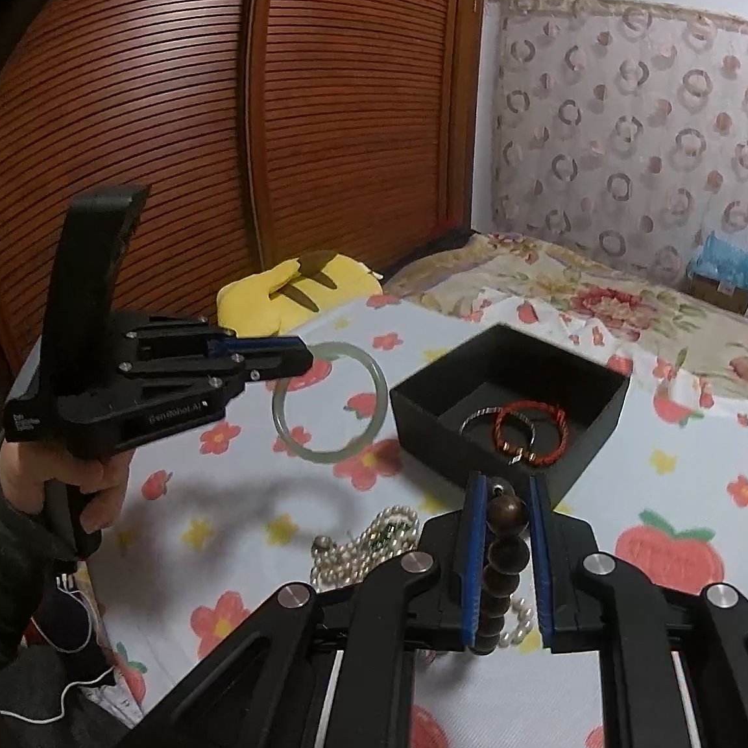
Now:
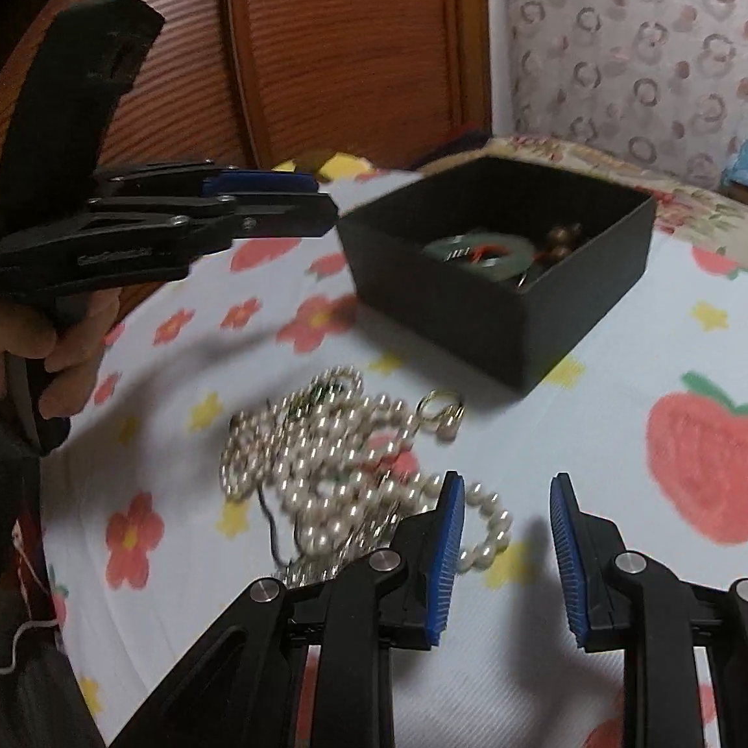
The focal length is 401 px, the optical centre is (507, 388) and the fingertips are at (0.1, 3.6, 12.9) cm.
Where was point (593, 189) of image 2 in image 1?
[584, 371]
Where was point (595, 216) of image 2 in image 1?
[584, 391]
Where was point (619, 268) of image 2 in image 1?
[600, 437]
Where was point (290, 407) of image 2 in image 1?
[371, 540]
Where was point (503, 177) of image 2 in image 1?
[509, 350]
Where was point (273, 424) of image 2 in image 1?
[357, 552]
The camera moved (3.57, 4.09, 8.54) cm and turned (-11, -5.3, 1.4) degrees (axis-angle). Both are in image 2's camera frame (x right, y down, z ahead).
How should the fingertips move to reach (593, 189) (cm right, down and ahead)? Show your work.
Match in image 1: (584, 371)
Lens distortion: too large to triangulate
Depth by eye ≈ 21.5 cm
Right of the camera ≈ 5.1 cm
Down from the camera ≈ -11.9 cm
From the fingertips = (right, down, depth) - fingertips = (5.1, -11.9, 21.5) - (0.1, 3.6, 12.9) = (5.0, -15.5, 8.6) cm
Is that point where the fingertips would close? no
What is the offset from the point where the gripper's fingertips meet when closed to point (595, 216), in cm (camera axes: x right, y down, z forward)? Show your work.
Match in image 1: (584, 391)
Lens distortion: too large to triangulate
Depth by eye ≈ 22.4 cm
Right of the camera ≈ 5.4 cm
Down from the camera ≈ -10.5 cm
From the fingertips = (right, down, depth) - fingertips = (5.4, -10.5, 22.4) - (0.1, 3.6, 12.9) = (5.3, -14.1, 9.5) cm
Is that point where the fingertips would close? no
